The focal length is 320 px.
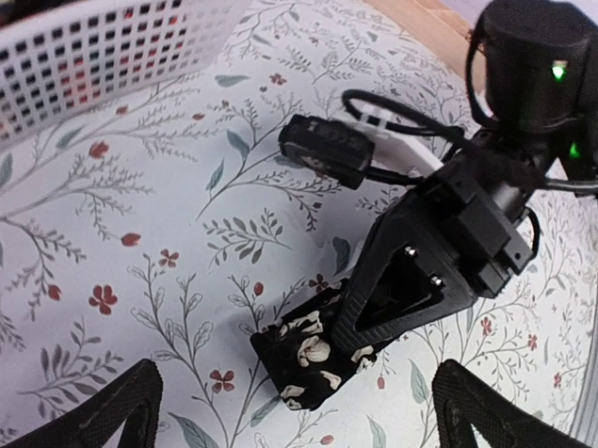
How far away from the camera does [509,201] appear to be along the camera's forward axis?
5.89 inches

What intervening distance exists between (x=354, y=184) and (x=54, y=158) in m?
0.204

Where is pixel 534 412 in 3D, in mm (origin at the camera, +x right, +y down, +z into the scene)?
(214, 172, 203)

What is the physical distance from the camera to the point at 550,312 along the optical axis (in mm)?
264

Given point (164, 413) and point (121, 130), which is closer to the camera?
point (164, 413)

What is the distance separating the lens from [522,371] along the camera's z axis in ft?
0.717

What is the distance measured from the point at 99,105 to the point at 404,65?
14.55 inches

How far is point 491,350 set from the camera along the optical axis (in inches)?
8.57

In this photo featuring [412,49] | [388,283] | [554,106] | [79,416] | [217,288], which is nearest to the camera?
[79,416]

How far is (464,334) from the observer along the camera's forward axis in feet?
0.712

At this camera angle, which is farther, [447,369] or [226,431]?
[226,431]

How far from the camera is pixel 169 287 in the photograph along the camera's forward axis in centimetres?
16.9

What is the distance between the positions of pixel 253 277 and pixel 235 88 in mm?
167

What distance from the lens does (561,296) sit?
0.284 meters

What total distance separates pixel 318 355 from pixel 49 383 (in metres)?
0.146

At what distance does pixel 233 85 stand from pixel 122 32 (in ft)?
0.399

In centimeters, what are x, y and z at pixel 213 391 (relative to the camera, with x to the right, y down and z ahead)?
(-4.5, 8.9, 15.1)

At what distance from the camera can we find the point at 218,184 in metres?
0.209

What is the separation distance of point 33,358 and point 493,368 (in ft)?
1.043

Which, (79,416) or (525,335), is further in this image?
(525,335)

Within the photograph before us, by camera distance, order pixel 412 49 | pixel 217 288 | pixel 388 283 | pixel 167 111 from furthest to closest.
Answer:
pixel 412 49 → pixel 167 111 → pixel 388 283 → pixel 217 288

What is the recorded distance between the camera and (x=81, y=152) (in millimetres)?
185

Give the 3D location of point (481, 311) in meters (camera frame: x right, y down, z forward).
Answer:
(0.153, 0.073, 0.233)
